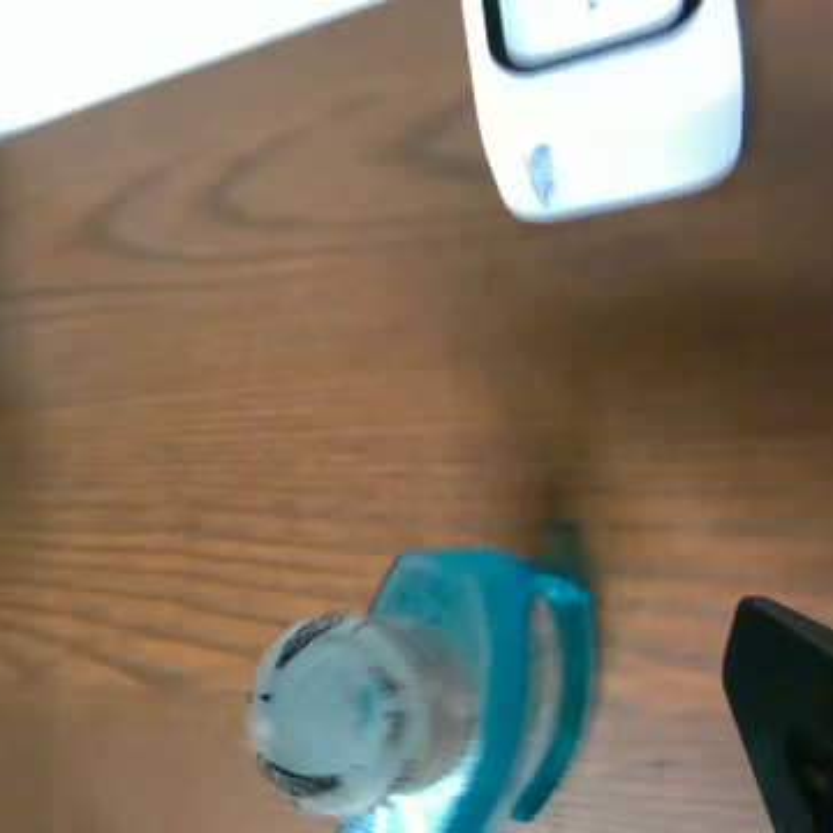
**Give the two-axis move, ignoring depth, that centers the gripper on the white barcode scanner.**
94 mm right, 71 mm up.

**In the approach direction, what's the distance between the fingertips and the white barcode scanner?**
~208 mm.

